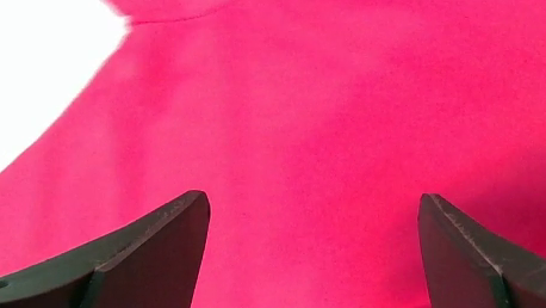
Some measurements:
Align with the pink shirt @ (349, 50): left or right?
right
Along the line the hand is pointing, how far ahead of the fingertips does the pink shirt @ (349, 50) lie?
8.9cm
